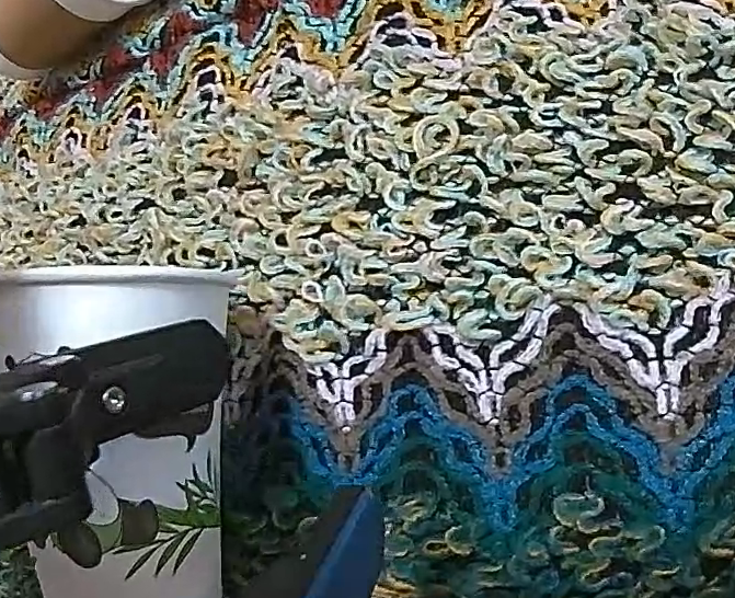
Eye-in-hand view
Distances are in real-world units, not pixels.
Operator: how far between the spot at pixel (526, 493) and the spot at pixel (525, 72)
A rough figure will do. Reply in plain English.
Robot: The straight-line distance between the spot at pixel (526, 493) and the spot at pixel (525, 72) is 0.11 m.
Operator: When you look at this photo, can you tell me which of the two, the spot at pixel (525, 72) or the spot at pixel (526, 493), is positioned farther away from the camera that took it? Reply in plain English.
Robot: Given the spot at pixel (525, 72) and the spot at pixel (526, 493), the farther one from the lens is the spot at pixel (525, 72).
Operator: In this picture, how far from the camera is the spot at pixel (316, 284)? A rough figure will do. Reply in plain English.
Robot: The z-distance from the camera to the spot at pixel (316, 284) is 0.19 m.
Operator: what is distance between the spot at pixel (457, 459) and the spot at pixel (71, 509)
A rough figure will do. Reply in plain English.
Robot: The Euclidean distance from the spot at pixel (457, 459) to the spot at pixel (71, 509) measures 0.09 m.
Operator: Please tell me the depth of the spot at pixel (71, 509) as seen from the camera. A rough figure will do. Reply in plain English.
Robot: The picture puts the spot at pixel (71, 509) at a depth of 0.11 m.
